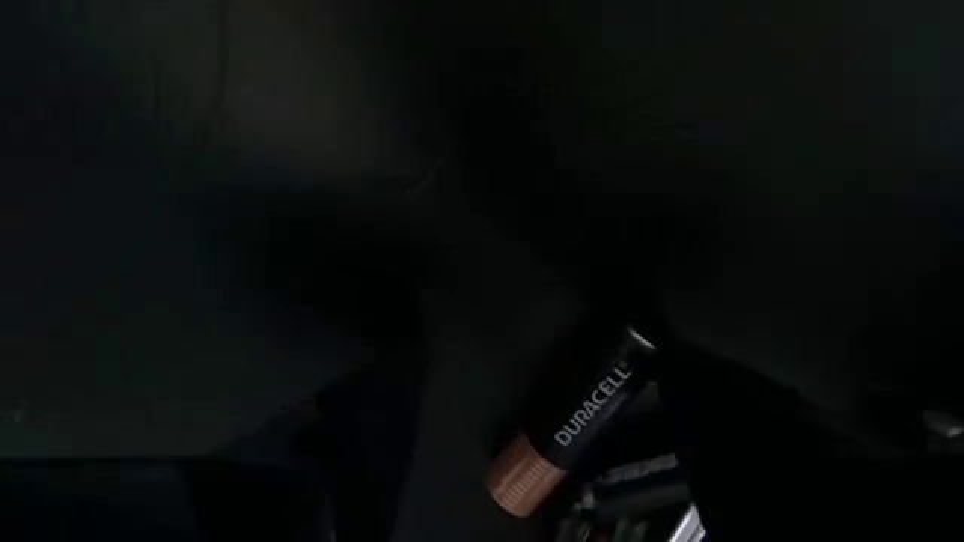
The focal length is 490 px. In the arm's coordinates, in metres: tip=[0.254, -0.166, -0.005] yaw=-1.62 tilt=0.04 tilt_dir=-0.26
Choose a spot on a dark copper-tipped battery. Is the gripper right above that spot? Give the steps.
Dark copper-tipped battery: at (588, 393)
Where the gripper would land: (531, 346)
Gap right in the image ≈ 0.012 m
Gap up in the image ≈ -0.006 m
Image right, in the arm's axes = (cos(yaw), sin(yaw)) = (cos(-1.62), sin(-1.62)) = (-0.049, -0.999)
Image up, in the arm's axes = (-sin(yaw), cos(yaw)) = (0.999, -0.049)
Move = gap right × image right + gap up × image up = 0.012 × (-0.049, -0.999) + (-0.006) × (0.999, -0.049) = (-0.007, -0.012) m
New position = tip + move = (0.254, -0.166) + (-0.007, -0.012) = (0.247, -0.178) m
Distance to move = √((-0.007)² + (-0.012)²) = 0.014 m
Lined up (within 0.02 m)? 0.014 < 0.02, so yes
